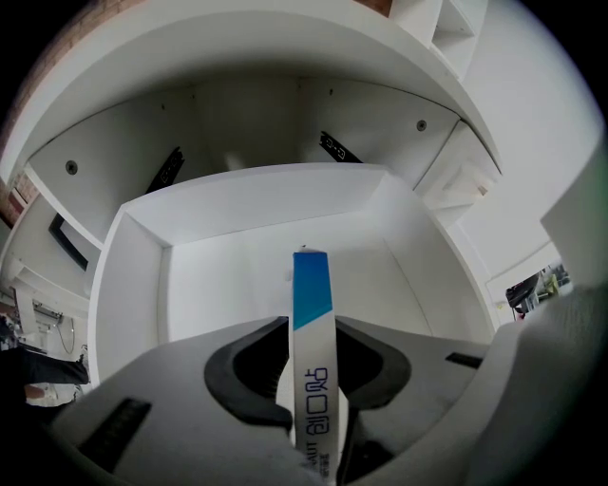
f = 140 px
Prompt: What's the camera depth reading for the spot at pixel 351,306?
Response: 15.2 cm

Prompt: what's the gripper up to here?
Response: Holding a slim packet over an open drawer, likely to place it inside

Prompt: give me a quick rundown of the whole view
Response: A wide fisheye view looks down on an empty white drawer pulled out of a white cabinet. In front, a grey gripper with black fingertips holds a slim white and blue packet with Chinese characters on it. Some clutter shows at the left and right edges, and the corners of the image are black.

Prompt: How far is the open white drawer near 228,270 from me, looking through this camera?
Response: 15.2 cm

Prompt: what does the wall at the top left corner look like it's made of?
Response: It looks like reddish-brown brick.

Prompt: What's the range from the camera to the spot at pixel 387,171?
Response: 16.8 cm

Prompt: Say the depth of the spot at pixel 178,256.
Response: 14.9 cm

